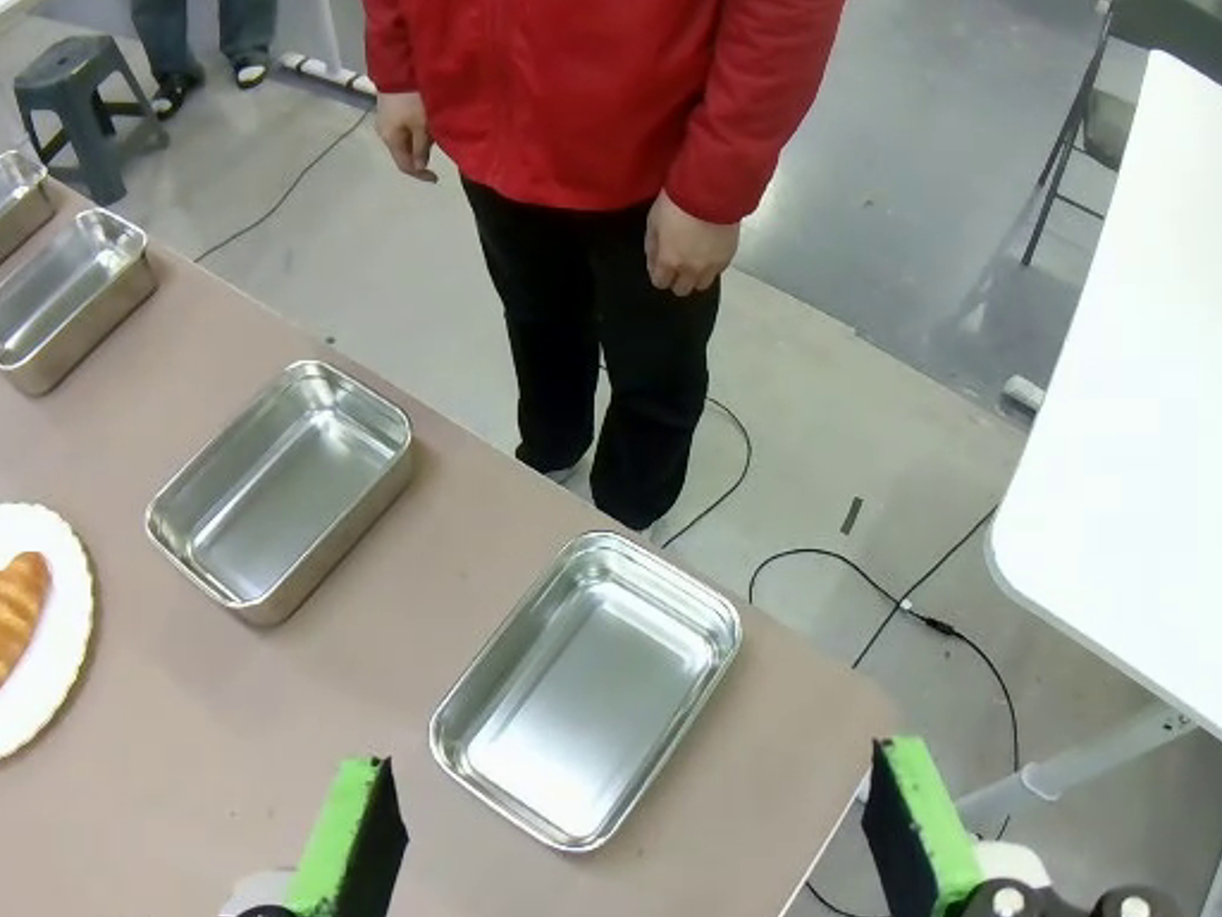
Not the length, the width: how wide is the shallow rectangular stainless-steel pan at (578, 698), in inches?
~5.2 in
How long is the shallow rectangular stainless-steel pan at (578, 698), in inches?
~7.5 in
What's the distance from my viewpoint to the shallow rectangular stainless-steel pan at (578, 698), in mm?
~556 mm
